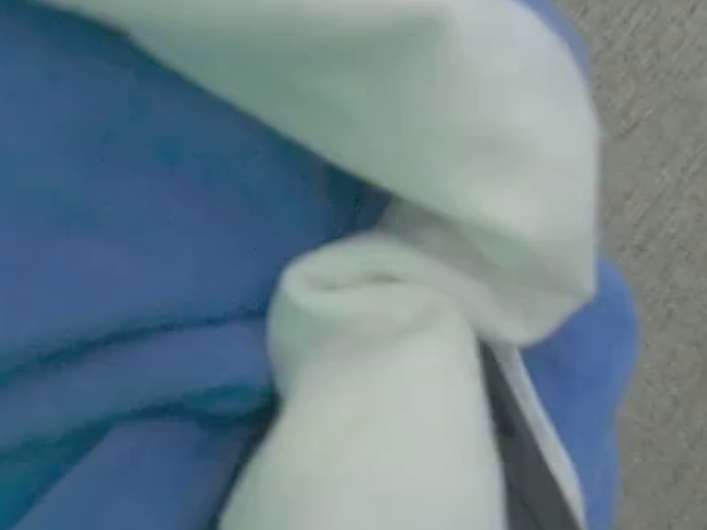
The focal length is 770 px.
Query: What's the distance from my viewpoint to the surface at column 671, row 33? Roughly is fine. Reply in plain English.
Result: I'd estimate 14 cm.
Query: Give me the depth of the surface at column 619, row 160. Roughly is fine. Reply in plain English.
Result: The surface at column 619, row 160 sits about 14 cm away.
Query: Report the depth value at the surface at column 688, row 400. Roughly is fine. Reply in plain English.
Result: The camera is 13 cm from the surface at column 688, row 400.
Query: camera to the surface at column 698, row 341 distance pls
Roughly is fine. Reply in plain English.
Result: I'd say 13 cm.
